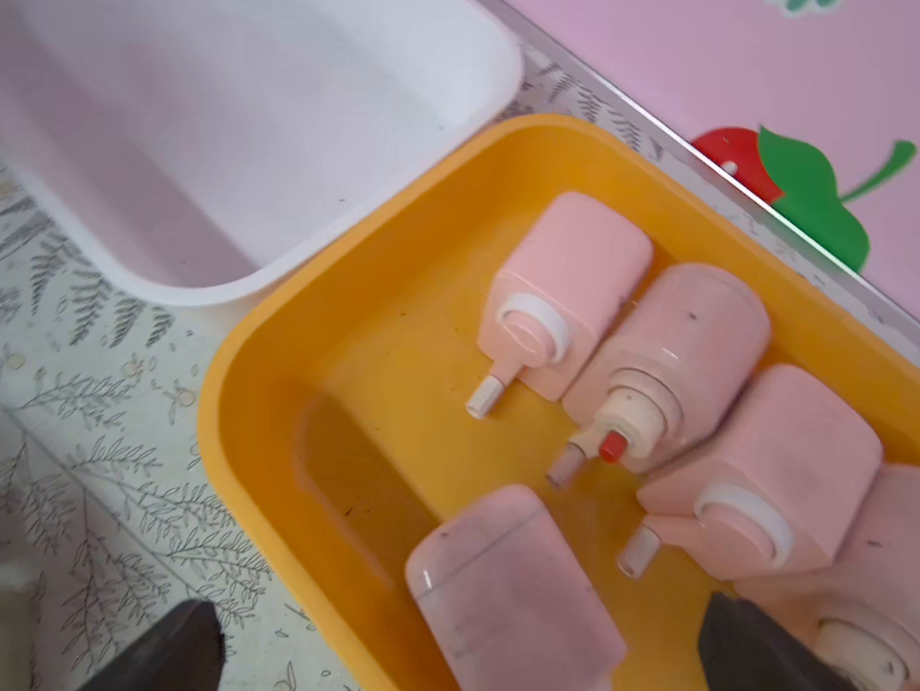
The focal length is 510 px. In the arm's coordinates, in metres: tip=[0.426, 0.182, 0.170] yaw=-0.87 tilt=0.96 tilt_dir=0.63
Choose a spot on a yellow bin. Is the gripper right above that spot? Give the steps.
Yellow bin: pixel (343, 449)
Spot straight below the gripper: (436, 637)
Gap right in the image ≈ -0.046 m
Gap up in the image ≈ 0.079 m
Image right, in the arm's axes = (cos(yaw), sin(yaw)) = (cos(-0.87), sin(-0.87)) = (0.645, -0.764)
Image up, in the arm's axes = (-sin(yaw), cos(yaw)) = (0.764, 0.645)
Move = gap right × image right + gap up × image up = -0.046 × (0.645, -0.764) + 0.079 × (0.764, 0.645) = (0.031, 0.086) m
Target = tip + move = (0.426, 0.182) + (0.031, 0.086) = (0.457, 0.268) m
Length of the move = √(0.031² + 0.086²) = 0.091 m
Lined up (within 0.02 m)? 0.091 ≥ 0.02, so no
